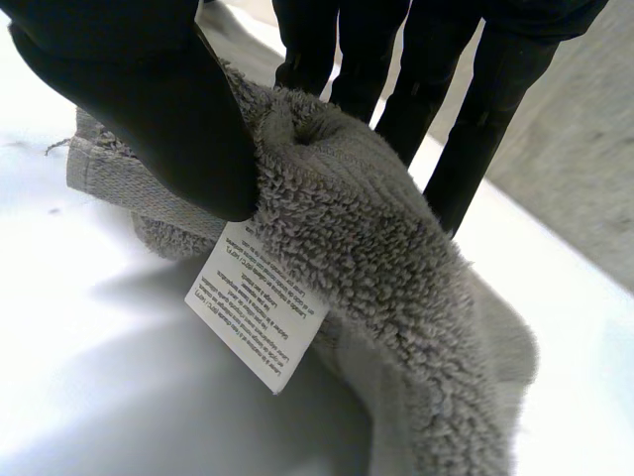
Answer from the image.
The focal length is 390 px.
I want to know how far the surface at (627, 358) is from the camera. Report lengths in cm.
roughly 38.0 cm
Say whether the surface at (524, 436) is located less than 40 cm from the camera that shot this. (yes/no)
yes
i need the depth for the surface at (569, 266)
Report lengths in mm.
roughly 536 mm
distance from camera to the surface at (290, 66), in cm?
roughly 13.7 cm
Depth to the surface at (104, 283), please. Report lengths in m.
roughly 0.171 m
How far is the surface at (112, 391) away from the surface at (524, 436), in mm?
roughly 223 mm
